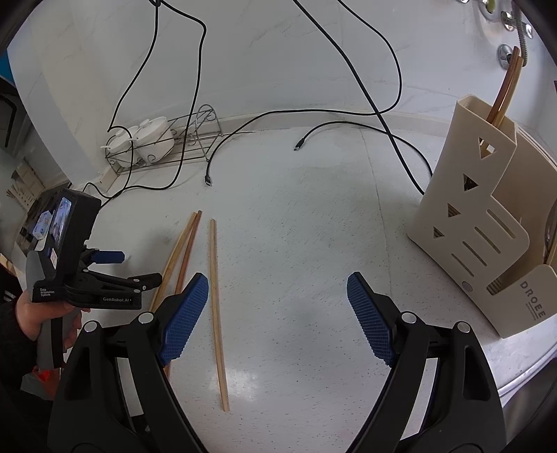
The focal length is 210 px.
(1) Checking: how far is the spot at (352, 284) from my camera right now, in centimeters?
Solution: Roughly 10.2 cm.
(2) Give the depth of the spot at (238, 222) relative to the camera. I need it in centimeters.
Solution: Roughly 28.2 cm from the viewpoint.
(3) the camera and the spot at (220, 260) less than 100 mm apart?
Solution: no
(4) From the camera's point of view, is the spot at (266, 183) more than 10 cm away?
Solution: yes
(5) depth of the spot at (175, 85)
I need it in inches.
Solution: I'd estimate 13.9 in.
